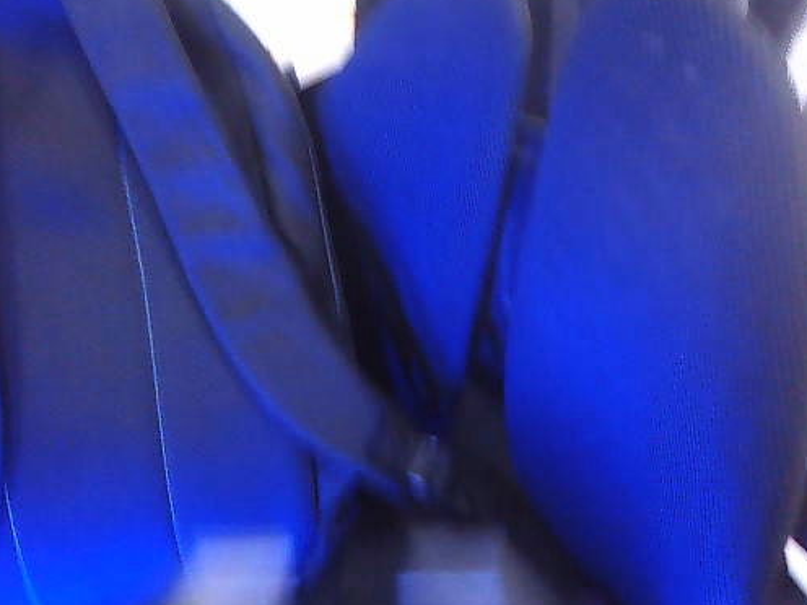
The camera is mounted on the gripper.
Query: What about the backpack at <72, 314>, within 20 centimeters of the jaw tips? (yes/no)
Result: No
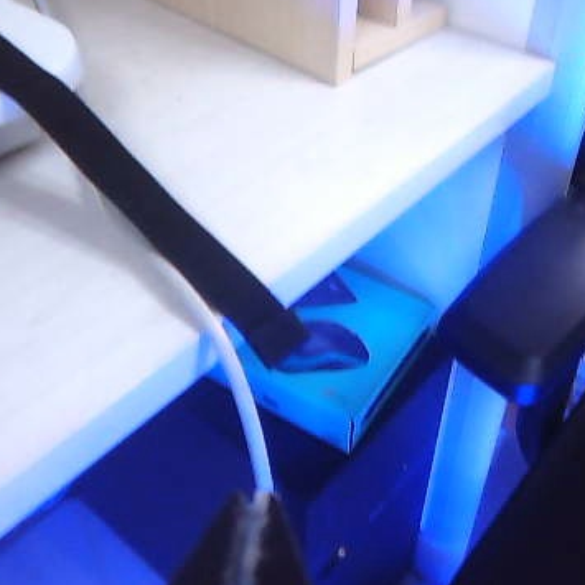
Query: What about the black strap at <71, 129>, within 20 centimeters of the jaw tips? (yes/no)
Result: No
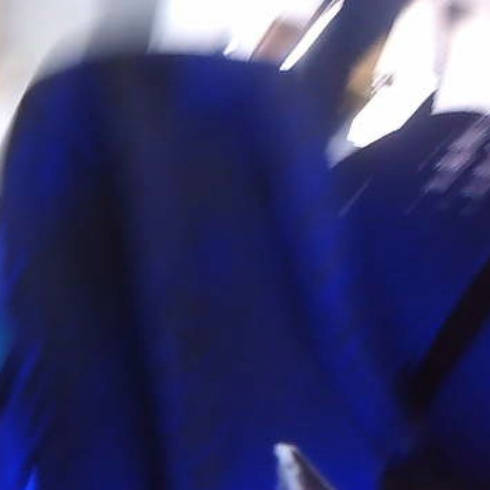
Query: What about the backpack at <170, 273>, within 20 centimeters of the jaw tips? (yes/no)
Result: No
